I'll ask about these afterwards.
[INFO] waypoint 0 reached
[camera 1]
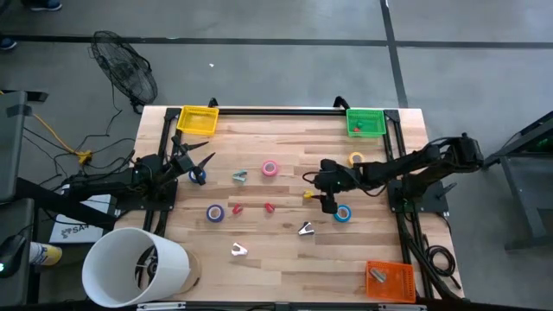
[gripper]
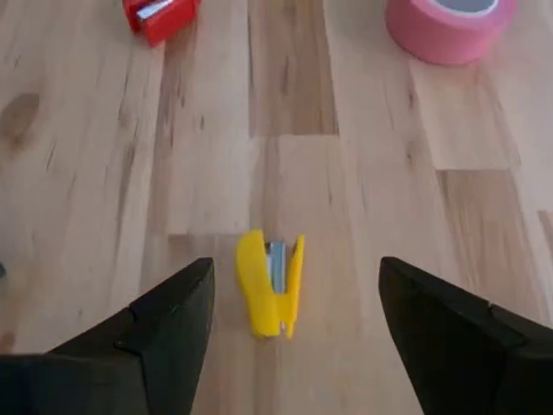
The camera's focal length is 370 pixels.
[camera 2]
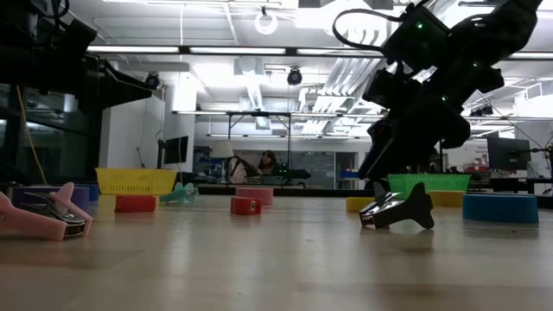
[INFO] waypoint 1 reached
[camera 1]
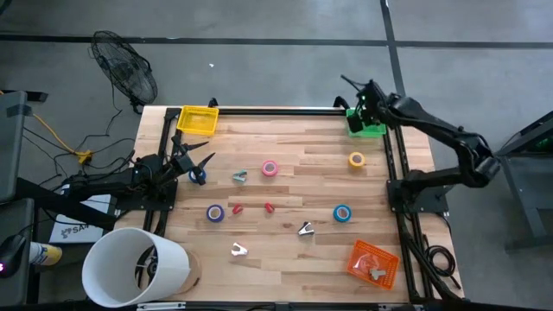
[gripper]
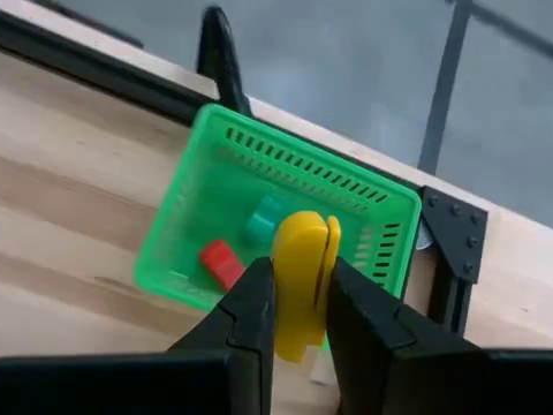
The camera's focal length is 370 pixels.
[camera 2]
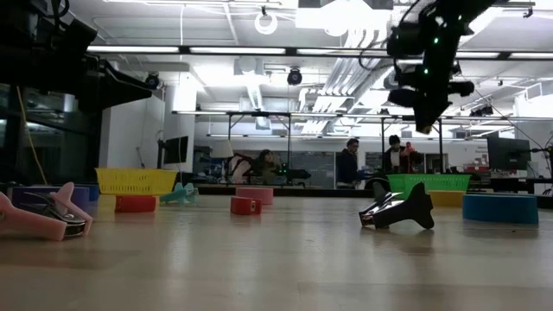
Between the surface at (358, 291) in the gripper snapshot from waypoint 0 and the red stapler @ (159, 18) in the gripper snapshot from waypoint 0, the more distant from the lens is the red stapler @ (159, 18) in the gripper snapshot from waypoint 0.
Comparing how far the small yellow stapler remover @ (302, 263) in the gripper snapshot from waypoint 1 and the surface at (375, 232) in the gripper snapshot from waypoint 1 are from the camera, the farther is the surface at (375, 232) in the gripper snapshot from waypoint 1.
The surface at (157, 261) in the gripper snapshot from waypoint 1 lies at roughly 8.9 inches from the camera.
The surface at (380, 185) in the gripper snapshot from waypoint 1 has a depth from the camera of 9.5 inches.
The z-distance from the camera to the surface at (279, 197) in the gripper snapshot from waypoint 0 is 6.6 inches.
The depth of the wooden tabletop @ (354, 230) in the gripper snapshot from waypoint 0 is 6.5 inches.
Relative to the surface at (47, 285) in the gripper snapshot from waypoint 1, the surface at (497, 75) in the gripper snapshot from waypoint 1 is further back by 49.8 inches.
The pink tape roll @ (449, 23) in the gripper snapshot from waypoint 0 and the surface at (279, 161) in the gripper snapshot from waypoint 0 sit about 4.6 inches from each other.
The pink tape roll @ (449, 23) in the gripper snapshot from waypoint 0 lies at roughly 7.6 inches from the camera.
